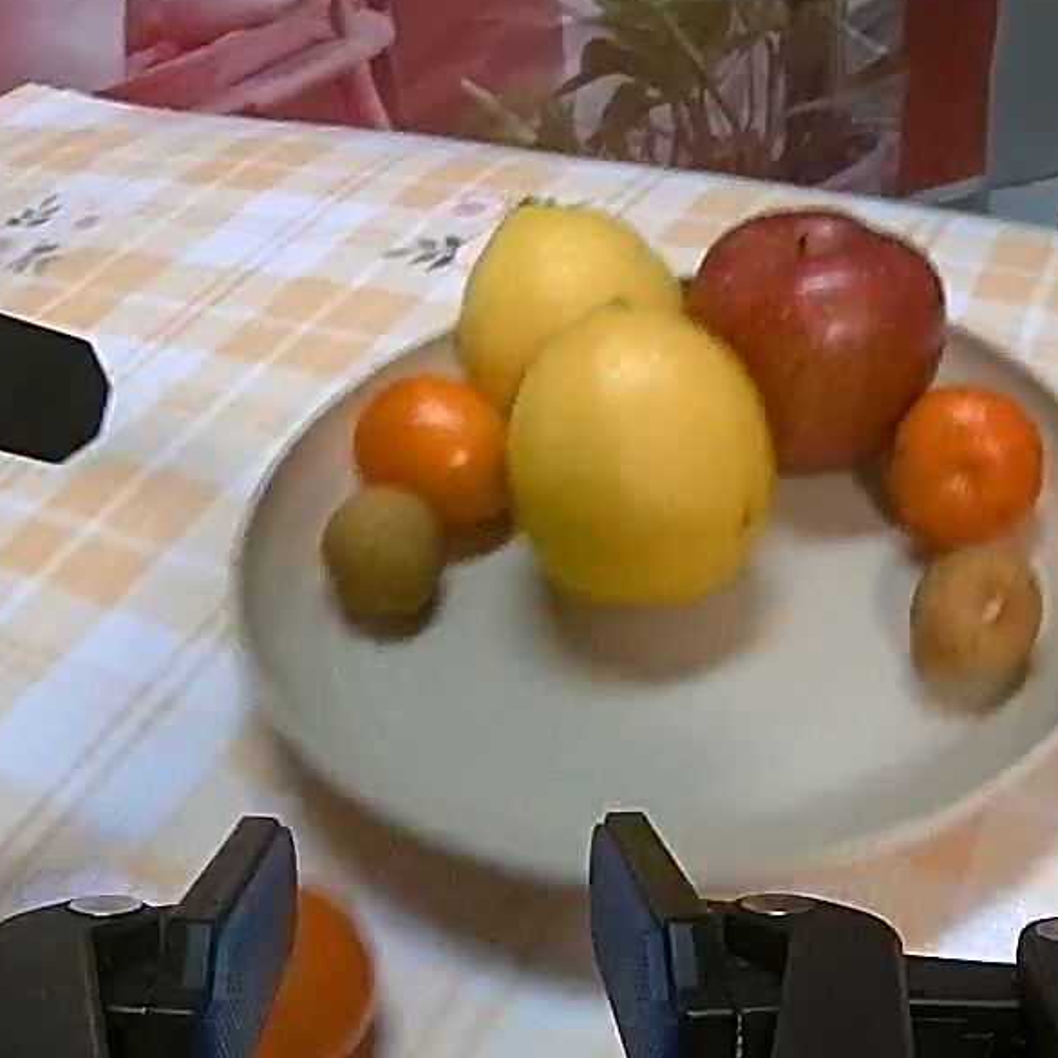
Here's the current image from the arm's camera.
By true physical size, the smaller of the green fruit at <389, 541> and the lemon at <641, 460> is the green fruit.
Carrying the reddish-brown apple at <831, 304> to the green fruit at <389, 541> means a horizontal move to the left in the frame.
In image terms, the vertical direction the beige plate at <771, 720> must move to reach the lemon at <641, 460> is up.
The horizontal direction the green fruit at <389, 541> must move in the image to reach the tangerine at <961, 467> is right.
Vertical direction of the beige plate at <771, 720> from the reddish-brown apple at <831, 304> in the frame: down
